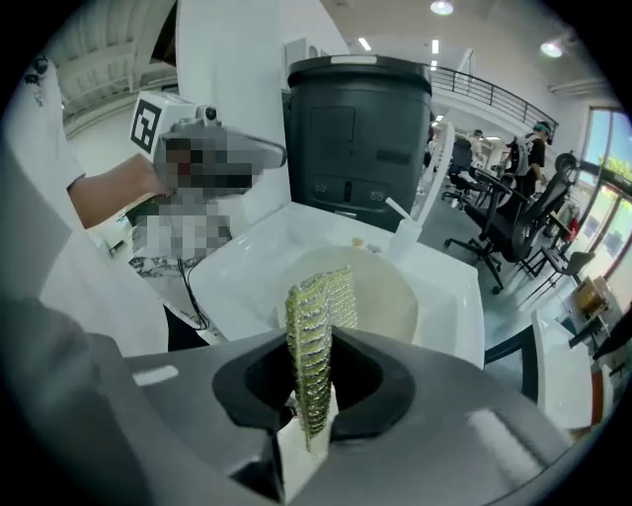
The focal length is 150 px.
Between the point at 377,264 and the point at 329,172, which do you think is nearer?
the point at 377,264

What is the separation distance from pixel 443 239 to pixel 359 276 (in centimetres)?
149.3

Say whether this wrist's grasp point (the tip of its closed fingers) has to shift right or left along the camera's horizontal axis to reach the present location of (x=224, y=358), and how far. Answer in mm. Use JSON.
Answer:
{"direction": "left", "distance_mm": 38}

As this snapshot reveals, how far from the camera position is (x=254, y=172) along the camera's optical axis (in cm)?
14.7

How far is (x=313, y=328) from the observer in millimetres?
77

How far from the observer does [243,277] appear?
0.365 metres

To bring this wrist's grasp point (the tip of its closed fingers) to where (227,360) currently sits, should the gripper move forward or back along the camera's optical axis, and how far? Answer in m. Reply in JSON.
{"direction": "back", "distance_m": 0.051}

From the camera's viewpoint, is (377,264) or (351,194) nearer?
(377,264)

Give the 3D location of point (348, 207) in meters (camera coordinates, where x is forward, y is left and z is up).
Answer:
(0.597, -0.130, 0.186)

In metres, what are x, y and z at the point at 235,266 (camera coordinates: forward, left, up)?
(0.381, 0.225, -0.041)

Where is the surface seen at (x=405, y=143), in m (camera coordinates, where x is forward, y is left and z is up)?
(0.382, -0.291, 0.354)

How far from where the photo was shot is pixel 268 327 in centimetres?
28.4

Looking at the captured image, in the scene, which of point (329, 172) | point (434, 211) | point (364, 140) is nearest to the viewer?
point (364, 140)

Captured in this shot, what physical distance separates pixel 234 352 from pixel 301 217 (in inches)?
19.45

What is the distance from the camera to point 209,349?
0.060m

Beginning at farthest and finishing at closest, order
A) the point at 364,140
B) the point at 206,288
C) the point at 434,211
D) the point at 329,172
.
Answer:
1. the point at 434,211
2. the point at 329,172
3. the point at 364,140
4. the point at 206,288

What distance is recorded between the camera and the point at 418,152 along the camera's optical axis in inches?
15.61

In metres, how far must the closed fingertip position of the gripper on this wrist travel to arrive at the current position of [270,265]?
0.313

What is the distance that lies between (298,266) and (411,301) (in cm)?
27.4

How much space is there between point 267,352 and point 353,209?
1.980 feet

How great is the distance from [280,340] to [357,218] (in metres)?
0.602

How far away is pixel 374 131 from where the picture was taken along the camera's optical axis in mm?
387

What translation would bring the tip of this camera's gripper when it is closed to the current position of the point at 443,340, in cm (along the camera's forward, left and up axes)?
(12.3, -27.6, -13.5)

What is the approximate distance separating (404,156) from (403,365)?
57.7 centimetres

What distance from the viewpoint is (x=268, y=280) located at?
364mm

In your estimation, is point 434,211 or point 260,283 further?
point 434,211

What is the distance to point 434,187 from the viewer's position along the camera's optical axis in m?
0.229
